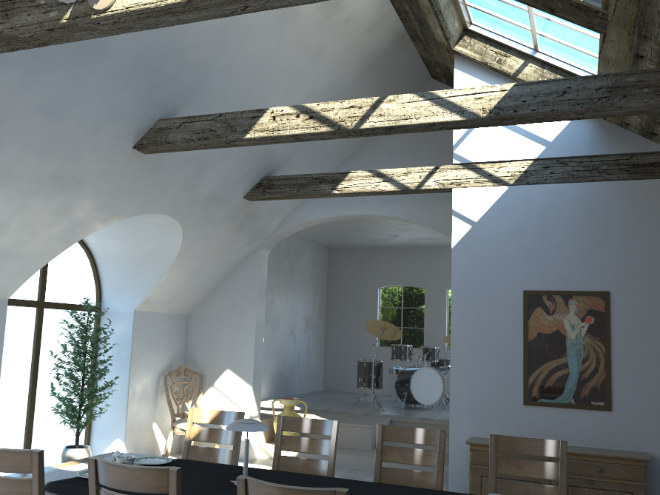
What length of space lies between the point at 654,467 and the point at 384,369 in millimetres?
7691

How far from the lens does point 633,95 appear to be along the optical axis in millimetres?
4182

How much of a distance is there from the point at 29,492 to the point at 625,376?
4814 millimetres

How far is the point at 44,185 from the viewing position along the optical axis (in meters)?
5.19

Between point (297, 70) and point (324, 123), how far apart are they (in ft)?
4.88

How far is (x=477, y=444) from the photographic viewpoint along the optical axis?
226 inches

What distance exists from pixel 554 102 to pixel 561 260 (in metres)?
2.12

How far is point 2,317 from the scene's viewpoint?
19.5 ft

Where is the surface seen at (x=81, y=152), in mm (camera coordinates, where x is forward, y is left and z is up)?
(5175, 1973, 756)

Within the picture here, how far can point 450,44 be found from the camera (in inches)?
256

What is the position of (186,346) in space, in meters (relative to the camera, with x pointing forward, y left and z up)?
(8.76, 1.93, -1.33)

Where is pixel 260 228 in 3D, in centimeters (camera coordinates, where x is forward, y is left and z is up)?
(822, 88, 24)

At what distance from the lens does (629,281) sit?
5836mm

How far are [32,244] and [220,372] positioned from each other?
11.6ft

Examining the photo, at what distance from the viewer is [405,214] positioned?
7977 mm

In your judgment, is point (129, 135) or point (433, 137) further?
point (433, 137)

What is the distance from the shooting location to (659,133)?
18.6 ft

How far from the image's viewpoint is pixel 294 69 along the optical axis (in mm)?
6152

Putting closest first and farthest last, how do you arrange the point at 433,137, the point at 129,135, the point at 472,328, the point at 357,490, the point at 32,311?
the point at 357,490, the point at 129,135, the point at 472,328, the point at 32,311, the point at 433,137

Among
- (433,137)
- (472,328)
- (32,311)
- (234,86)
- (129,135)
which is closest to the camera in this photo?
(129,135)

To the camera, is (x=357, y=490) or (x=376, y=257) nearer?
(x=357, y=490)

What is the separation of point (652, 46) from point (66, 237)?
4.89 metres
